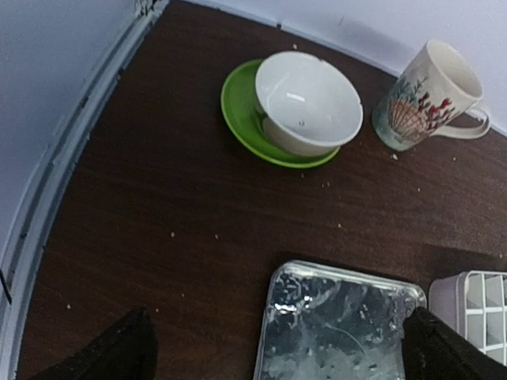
If the gripper stays where it is, which is farther from its fingertips, the bowl at pixel (308, 104) or the white divided box at pixel (490, 306)? the white divided box
To reach the bowl at pixel (308, 104), does the flowered mug need to go left or right, judging by the image? left
Image question: is the flowered mug up or down from the white divided box at pixel (490, 306)? up
Would the fingertips overshoot the flowered mug if the gripper advanced 0.4 m? (Y/N) Y
